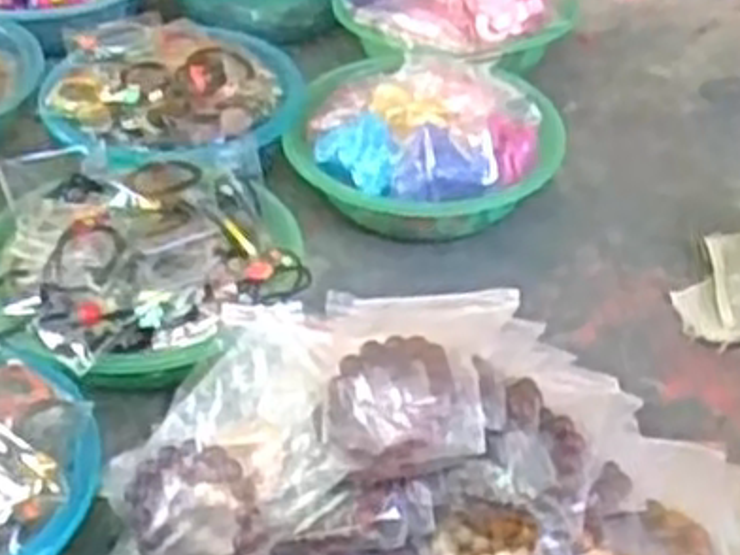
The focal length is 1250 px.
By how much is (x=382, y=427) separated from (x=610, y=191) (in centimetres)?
49.6

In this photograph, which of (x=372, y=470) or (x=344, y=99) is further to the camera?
(x=344, y=99)

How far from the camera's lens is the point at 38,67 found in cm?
116.0

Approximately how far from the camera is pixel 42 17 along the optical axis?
4.077ft

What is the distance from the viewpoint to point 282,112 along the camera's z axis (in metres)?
1.087

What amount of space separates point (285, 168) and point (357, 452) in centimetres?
38.7

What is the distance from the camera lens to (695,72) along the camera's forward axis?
1.314m

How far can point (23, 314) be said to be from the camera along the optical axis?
87.2 cm

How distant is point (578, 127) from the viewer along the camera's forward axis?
122.5cm

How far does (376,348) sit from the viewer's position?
0.772 meters

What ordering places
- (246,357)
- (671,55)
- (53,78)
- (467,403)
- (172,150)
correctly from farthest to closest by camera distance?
(671,55) → (53,78) → (172,150) → (246,357) → (467,403)

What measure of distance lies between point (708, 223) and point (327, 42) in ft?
1.480

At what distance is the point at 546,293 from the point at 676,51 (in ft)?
1.504

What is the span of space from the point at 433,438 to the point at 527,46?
23.30 inches

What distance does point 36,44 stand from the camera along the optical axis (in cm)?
119.8

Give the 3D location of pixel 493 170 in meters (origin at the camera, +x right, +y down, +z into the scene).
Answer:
(0.101, -0.087, 1.018)

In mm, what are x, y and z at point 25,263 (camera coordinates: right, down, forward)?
(-251, -10, 924)

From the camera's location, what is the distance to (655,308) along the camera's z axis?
101.5cm

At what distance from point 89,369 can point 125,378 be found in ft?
0.087

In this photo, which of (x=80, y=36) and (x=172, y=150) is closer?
(x=172, y=150)

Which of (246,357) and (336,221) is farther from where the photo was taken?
(336,221)

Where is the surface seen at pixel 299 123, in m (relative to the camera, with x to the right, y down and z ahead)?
(-0.060, -0.132, 1.075)

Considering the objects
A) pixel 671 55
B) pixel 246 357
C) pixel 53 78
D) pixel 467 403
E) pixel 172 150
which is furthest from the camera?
pixel 671 55
